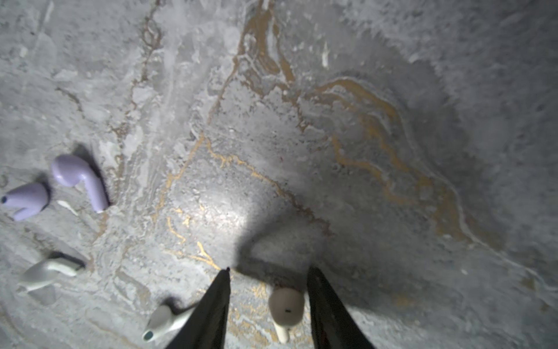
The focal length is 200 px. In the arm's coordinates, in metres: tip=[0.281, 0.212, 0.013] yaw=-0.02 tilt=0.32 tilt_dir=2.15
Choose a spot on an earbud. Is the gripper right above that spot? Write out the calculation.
Earbud: at (72, 170)
Going straight down, the gripper lands at: (269, 271)
Offset right in the picture ~ -0.098 m
Offset up in the picture ~ 0.049 m
Picture right, in the arm's axes = (cos(yaw), sin(yaw)) = (cos(-0.02), sin(-0.02)) = (1.000, -0.020)
Picture up, in the arm's axes = (-sin(yaw), cos(yaw)) = (0.020, 1.000)
Move = offset right * picture right + offset up * picture up = -0.098 * (1.000, -0.020) + 0.049 * (0.020, 1.000) = (-0.097, 0.051) m
New position = tip + move = (0.281, 0.212) + (-0.097, 0.051) = (0.184, 0.263) m
Length of the move = sqrt((-0.097)**2 + 0.051**2) = 0.110 m
Lined up (within 0.02 m)? 0.110 >= 0.02, so no
